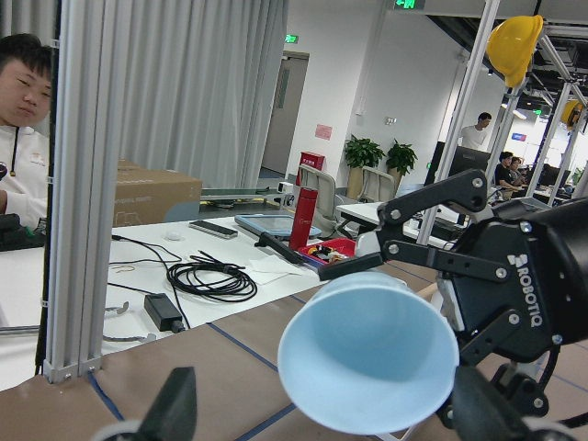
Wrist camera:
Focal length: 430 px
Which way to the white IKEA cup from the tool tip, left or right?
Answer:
Right for the white IKEA cup.
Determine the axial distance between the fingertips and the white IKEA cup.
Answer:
About 0.062 meters along the axis.
